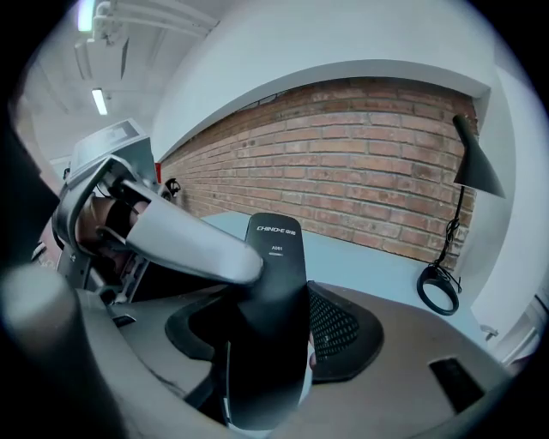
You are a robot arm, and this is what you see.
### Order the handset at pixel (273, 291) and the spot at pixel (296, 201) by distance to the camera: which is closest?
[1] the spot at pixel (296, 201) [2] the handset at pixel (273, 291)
[2]

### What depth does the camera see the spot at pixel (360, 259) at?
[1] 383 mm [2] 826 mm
[1]

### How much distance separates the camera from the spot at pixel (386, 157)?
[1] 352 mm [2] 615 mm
[1]

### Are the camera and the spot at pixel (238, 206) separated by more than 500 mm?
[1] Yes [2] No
[1]

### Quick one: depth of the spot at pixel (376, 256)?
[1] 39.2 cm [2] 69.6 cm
[1]

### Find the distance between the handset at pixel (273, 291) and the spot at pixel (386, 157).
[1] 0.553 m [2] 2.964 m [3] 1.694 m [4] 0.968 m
[1]

